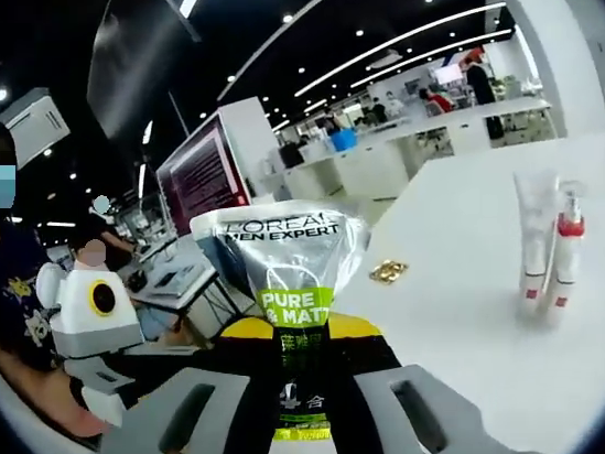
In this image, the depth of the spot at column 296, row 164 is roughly 146.7 inches.
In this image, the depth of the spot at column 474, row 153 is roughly 31.3 inches.
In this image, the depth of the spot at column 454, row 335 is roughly 9.6 inches.
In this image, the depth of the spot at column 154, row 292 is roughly 13.7 inches.
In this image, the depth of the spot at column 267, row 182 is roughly 170.1 inches.
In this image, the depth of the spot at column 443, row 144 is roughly 120.4 inches.
